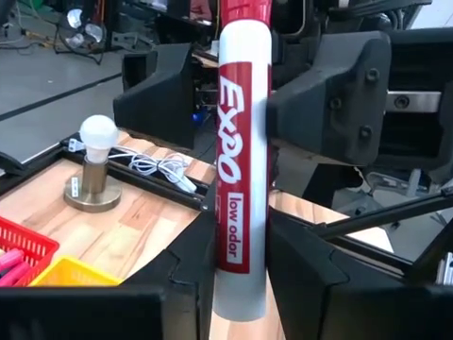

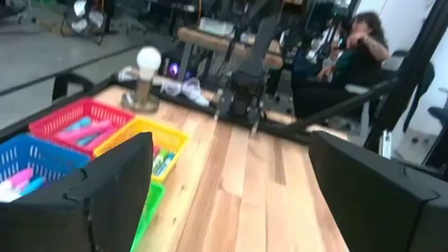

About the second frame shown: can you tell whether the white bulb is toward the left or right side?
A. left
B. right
A
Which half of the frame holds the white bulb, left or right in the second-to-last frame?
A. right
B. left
B
